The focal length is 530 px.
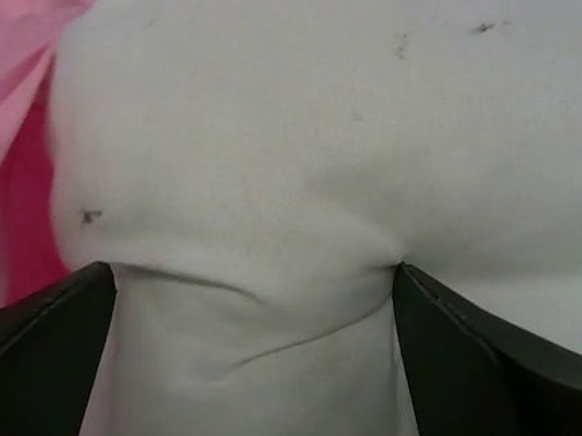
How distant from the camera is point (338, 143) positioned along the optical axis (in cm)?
14.1

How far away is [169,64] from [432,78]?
0.076 meters

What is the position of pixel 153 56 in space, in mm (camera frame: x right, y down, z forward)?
(-40, -47, 151)

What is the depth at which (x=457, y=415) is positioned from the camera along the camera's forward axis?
0.330ft

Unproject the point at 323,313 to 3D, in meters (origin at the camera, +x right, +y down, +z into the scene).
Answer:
(0.009, 0.026, 0.140)

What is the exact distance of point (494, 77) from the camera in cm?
15.9

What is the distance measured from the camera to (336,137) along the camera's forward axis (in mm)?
142

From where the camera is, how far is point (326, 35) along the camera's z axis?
0.153 metres

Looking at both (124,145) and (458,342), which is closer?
(458,342)

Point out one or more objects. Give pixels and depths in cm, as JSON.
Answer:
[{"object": "pillow", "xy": [288, 130], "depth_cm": 14.2}]

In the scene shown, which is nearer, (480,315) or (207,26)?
(480,315)

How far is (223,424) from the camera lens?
0.444 feet

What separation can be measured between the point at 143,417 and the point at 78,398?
0.022 m

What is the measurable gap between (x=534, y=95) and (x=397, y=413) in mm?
103

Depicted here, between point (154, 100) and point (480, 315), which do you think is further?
point (154, 100)

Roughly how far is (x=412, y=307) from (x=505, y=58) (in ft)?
0.283

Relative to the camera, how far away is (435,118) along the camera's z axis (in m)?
0.148

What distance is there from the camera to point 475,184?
15.0 cm
